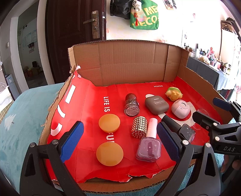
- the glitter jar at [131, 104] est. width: 3 centimeters.
